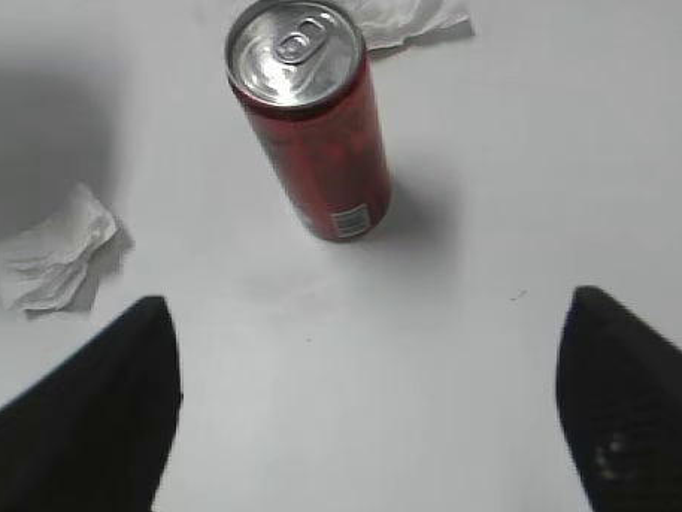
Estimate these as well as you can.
- estimated depth of the point at [264, 256]: 0.395 m.
- the point at [317, 184] z-depth: 0.322 m.
- farther from camera (the point at [645, 205] vs the point at [669, 469]): The point at [645, 205].
- the point at [363, 460] depth value: 0.355 m.
- measured distance the point at [645, 205] to the point at [363, 460]: 0.192 m.
- distance the point at [296, 288] to the point at [669, 469]: 0.307 m.
- lens-to-point at [540, 163] distance: 0.389 m.
- the point at [296, 288] depth estimate: 0.387 m.
